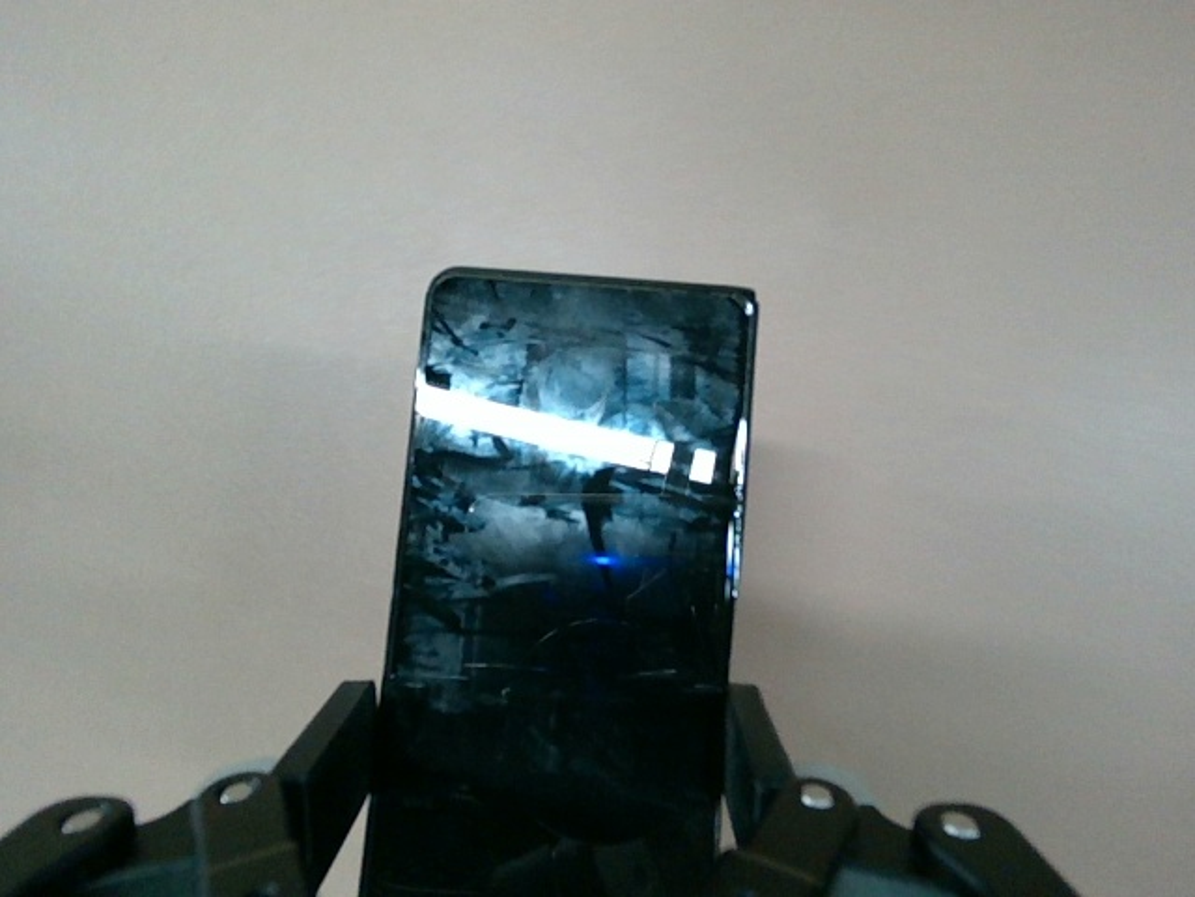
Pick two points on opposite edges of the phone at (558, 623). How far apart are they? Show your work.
True size ≈ 12.3 cm
Edge pixels: (540, 850), (588, 277)
Size in pixels = √((588 - 540)² + (850 - 277)²) = 575 px
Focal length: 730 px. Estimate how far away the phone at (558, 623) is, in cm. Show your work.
Depth = focal length × true size / size in pixels = 730 × 12.3 / 575 = 15.6 cm
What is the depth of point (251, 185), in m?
0.283
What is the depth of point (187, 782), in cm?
28.2
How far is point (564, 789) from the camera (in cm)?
15.1
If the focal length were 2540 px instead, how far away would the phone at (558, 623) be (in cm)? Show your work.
Depth = focal length × true size / size in pixels = 2540 × 12.3 / 575 = 54.3 cm
